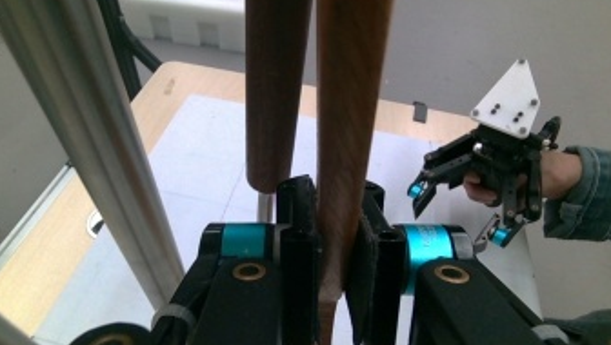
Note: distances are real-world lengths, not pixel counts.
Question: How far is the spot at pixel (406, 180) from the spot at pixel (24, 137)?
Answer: approximately 141.4 cm

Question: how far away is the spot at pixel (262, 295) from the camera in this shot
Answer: approximately 6.4 cm

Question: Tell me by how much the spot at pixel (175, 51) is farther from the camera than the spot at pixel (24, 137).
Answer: approximately 36.4 cm

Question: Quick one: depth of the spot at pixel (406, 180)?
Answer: approximately 54.2 cm

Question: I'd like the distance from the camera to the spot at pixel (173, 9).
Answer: approximately 166.7 cm

